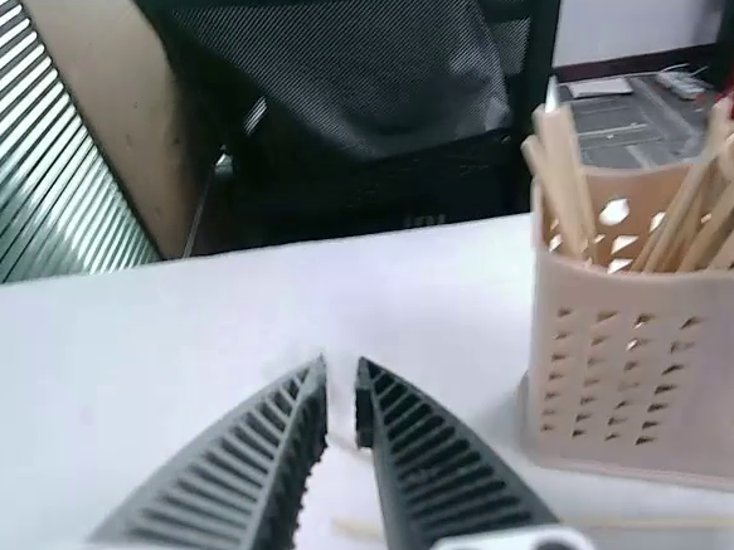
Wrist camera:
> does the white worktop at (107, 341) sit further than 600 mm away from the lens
no
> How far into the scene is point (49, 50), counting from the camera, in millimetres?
Depth: 915 mm.
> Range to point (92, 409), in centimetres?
39.5 cm.
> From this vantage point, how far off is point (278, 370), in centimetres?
Roughly 40.1 cm from the viewpoint.
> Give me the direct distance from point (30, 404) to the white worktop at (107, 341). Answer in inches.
Approximately 2.6 in.
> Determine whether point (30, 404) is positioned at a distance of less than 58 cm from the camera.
yes
